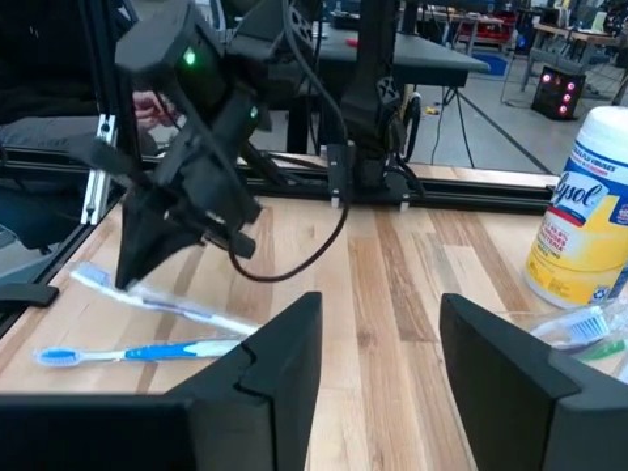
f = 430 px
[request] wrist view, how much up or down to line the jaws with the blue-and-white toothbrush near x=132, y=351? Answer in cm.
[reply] Down by 16.7 centimetres
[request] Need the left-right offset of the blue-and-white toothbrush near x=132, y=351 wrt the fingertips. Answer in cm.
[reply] Left by 19.3 centimetres
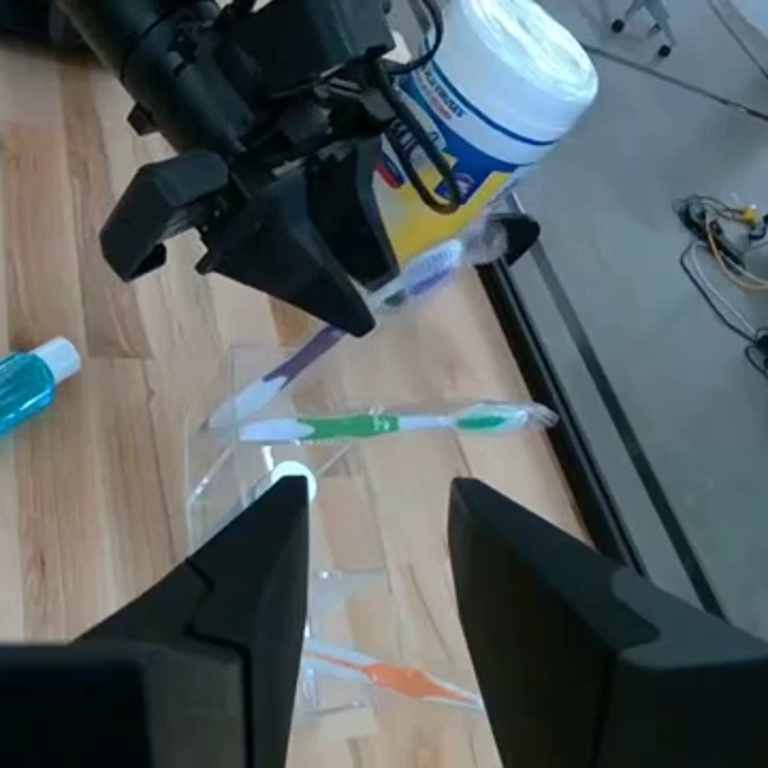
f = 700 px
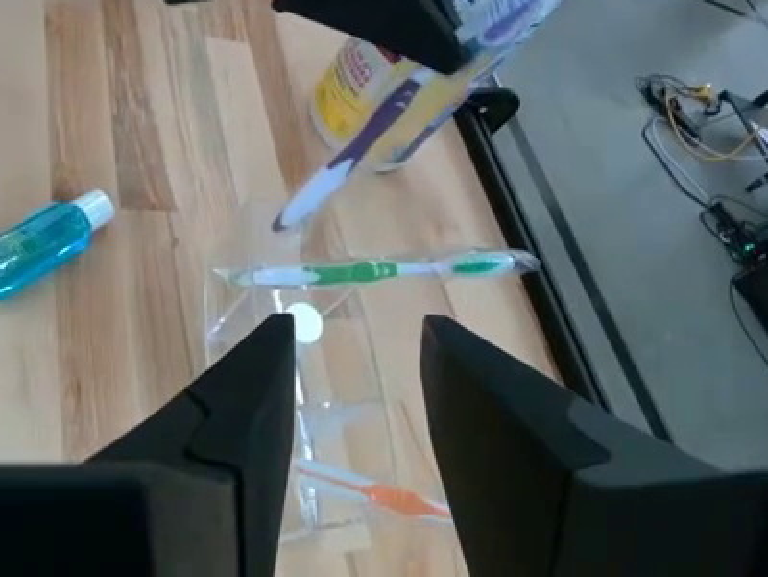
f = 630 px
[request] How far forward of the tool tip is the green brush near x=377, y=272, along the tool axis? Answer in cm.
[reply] Roughly 22.7 centimetres
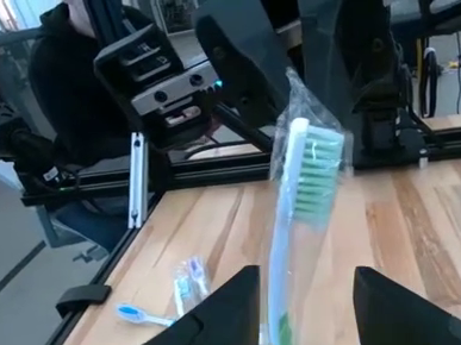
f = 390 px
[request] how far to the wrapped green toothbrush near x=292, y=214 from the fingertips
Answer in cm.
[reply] Roughly 2.1 centimetres
